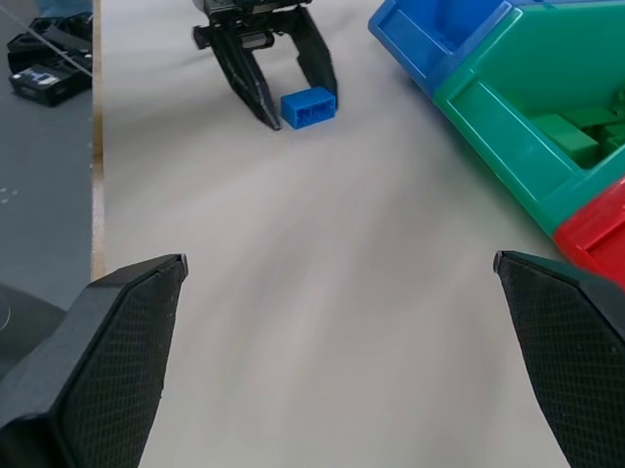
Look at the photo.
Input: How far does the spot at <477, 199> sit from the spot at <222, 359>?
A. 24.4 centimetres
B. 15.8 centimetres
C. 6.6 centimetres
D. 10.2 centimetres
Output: B.
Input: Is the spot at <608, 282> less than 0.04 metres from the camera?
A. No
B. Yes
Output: A.
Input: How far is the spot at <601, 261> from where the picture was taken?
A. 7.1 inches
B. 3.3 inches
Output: A.
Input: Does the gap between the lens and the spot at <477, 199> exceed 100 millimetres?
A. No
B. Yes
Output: B.
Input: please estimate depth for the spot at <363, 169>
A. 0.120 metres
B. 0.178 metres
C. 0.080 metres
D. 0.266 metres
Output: D.
